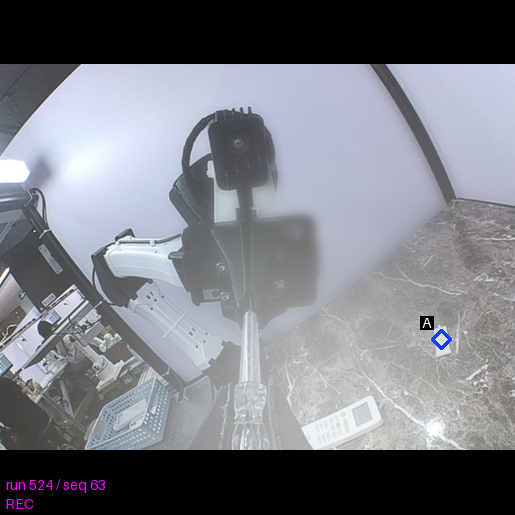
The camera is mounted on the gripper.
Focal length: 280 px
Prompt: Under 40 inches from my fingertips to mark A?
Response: yes

